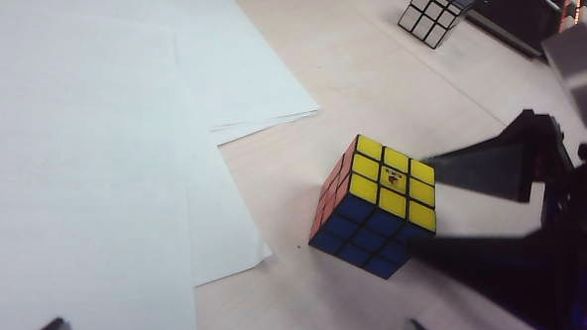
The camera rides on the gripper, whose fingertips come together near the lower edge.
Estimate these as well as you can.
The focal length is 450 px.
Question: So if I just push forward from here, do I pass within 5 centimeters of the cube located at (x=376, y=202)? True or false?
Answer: False

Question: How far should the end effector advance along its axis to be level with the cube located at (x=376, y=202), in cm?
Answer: Roughly 14.0 centimeters

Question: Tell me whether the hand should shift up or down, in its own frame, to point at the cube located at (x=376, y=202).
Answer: Down

